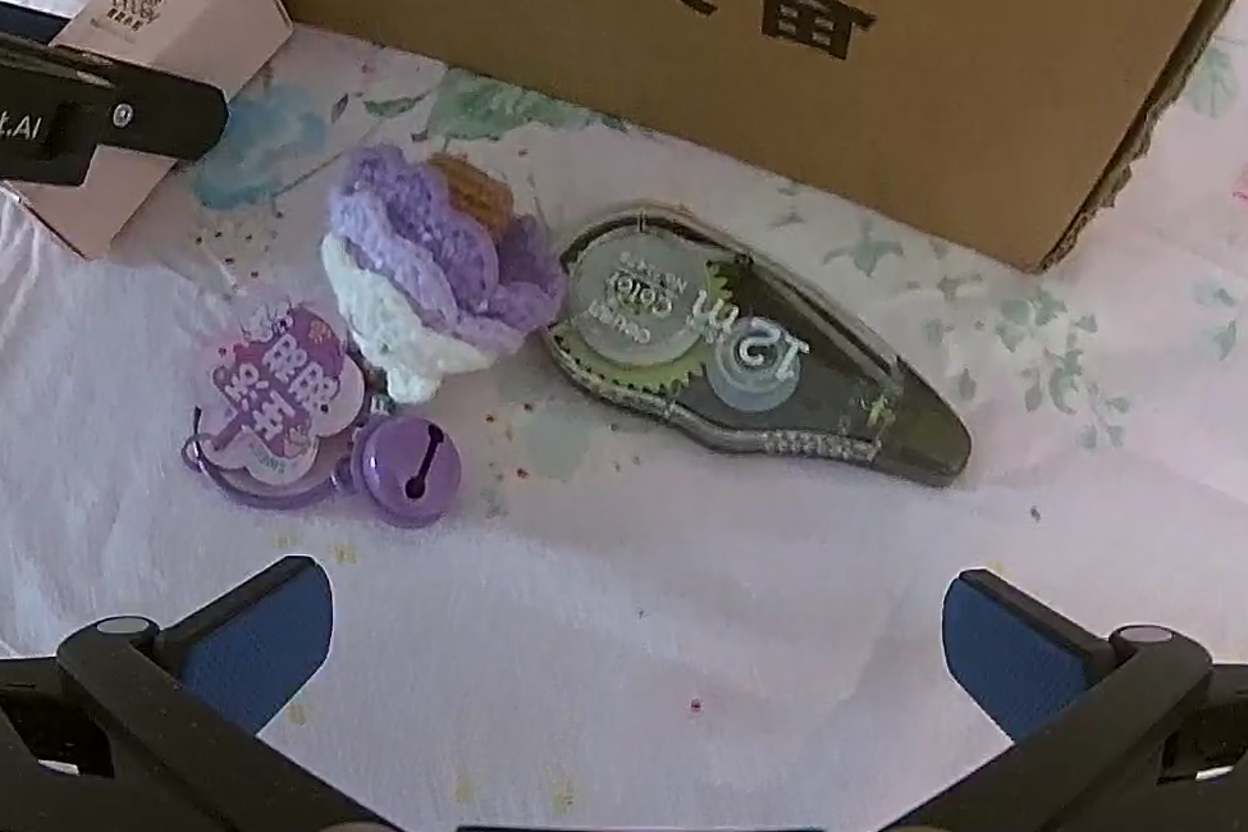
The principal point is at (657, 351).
Prompt: pos of the correction tape dispenser relative to cam, x forward, y left, z up, in inches
Response: (6.8, -0.7, 0.0)

Prompt: Estimate where the purple crocheted keychain is relative to the camera in 3D, returning x, y, z in inches with axes x forward, y left, z up.
Response: (6.1, 1.4, 0.6)

